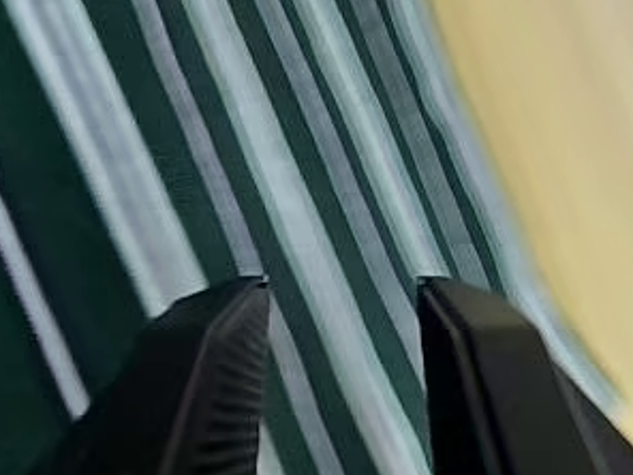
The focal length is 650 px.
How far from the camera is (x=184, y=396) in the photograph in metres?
0.07

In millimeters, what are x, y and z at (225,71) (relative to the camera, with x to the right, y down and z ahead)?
(-19, -35, 136)

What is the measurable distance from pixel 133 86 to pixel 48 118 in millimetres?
18

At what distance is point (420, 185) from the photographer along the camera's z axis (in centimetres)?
17.0

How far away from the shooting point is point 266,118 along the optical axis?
14.1 centimetres

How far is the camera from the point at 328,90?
157 mm

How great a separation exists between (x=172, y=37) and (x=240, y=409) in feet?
0.26

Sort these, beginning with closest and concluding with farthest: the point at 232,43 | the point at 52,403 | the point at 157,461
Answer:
1. the point at 157,461
2. the point at 52,403
3. the point at 232,43

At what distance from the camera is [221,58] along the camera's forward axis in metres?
0.14

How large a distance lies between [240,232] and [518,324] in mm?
67

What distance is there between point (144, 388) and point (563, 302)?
0.16 m

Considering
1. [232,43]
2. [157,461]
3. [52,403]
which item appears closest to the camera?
[157,461]

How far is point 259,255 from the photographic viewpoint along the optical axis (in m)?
0.13

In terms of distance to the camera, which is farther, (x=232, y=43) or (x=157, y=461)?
(x=232, y=43)

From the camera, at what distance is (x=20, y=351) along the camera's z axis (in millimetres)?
99

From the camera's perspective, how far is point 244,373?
0.09 m

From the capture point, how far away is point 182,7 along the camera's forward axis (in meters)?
0.13

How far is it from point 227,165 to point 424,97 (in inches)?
2.88

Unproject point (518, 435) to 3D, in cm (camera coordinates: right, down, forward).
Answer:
(1.9, 1.8, 6.0)

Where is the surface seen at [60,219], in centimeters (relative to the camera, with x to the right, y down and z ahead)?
(-4.1, -0.3, 10.6)

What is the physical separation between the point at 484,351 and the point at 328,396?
68 mm
